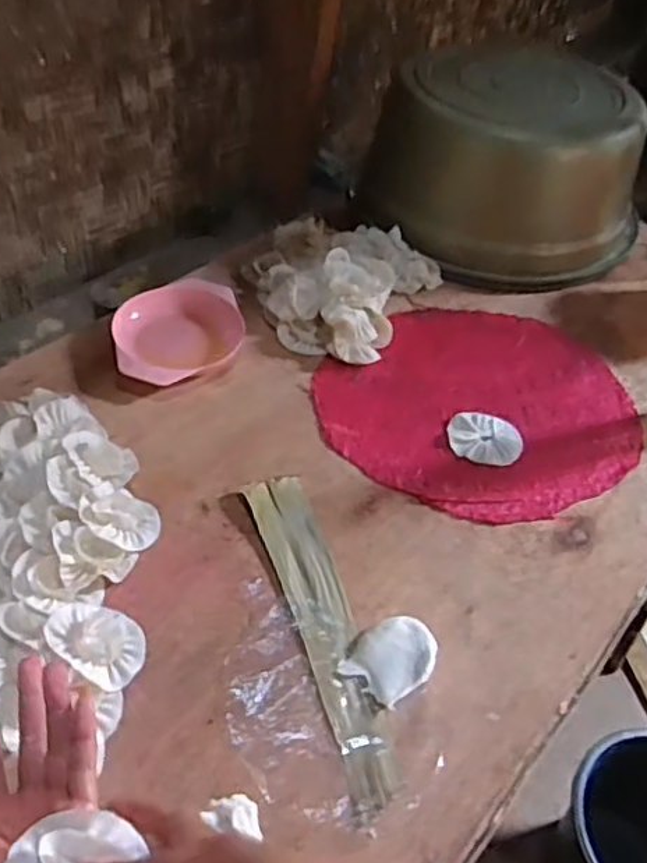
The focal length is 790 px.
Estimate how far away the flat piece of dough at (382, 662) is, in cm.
63.3
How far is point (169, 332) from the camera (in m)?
0.887
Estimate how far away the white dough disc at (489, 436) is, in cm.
84.1
